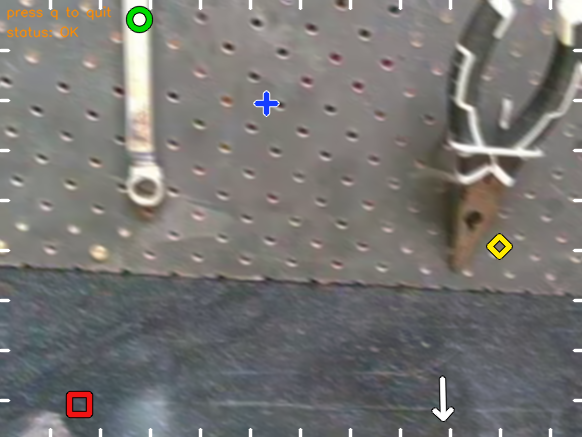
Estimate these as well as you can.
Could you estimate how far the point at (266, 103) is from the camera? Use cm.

About 32.6 cm.

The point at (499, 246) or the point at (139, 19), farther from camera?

The point at (499, 246).

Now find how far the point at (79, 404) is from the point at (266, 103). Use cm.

About 16.2 cm.

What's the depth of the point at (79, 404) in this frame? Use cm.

About 29.1 cm.

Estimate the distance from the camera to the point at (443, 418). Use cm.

About 29.5 cm.

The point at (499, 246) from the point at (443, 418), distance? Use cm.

About 11.5 cm.

